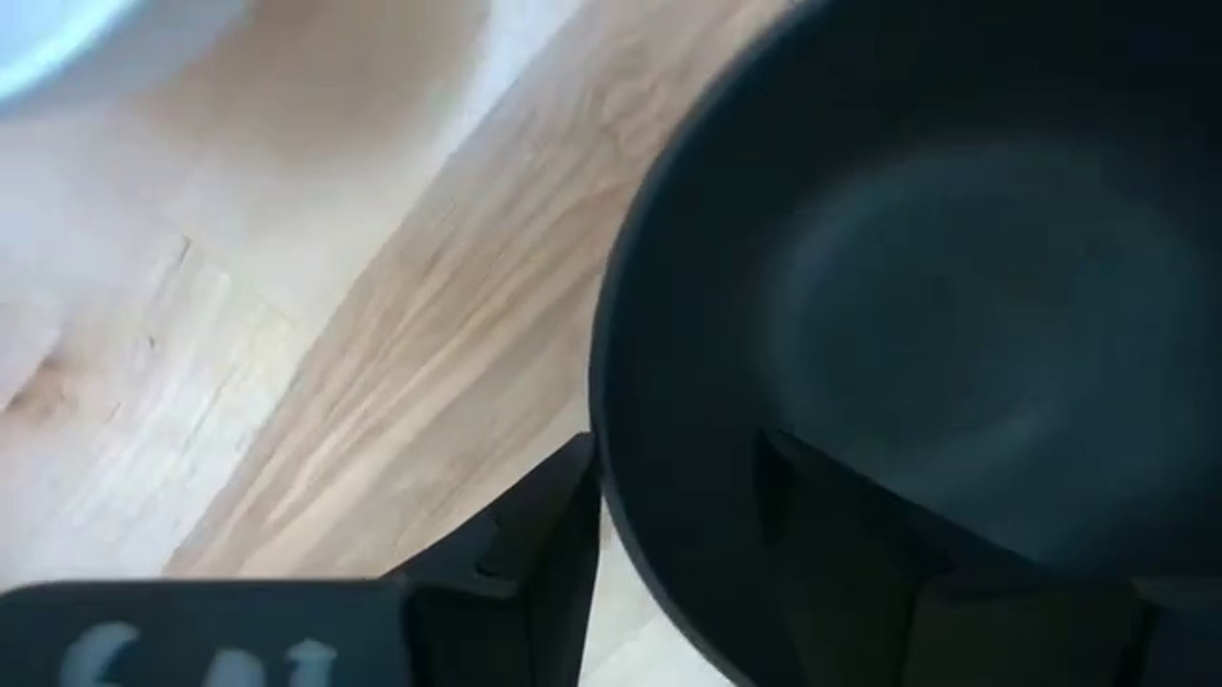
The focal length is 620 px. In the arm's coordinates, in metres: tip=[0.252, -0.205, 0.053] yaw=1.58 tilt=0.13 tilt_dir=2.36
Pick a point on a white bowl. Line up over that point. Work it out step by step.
White bowl: at (86, 48)
Where the gripper would land: (659, 424)
Error right in the image ~ -0.082 m
Error up in the image ~ 0.065 m
Image right, in the arm's axes = (cos(yaw), sin(yaw)) = (cos(1.58), sin(1.58)) = (-0.009, 1.000)
Image up, in the arm's axes = (-sin(yaw), cos(yaw)) = (-1.000, -0.009)
Move = error right * image right + error up * image up = -0.082 * (-0.009, 1.000) + 0.065 * (-1.000, -0.009) = (-0.064, -0.083) m
Target = tip + move = (0.252, -0.205) + (-0.064, -0.083) = (0.188, -0.288) m
Distance to move = sqrt((-0.064)**2 + (-0.083)**2) = 0.105 m
Lined up already (within 0.02 m)? 0.105 >= 0.02, so no
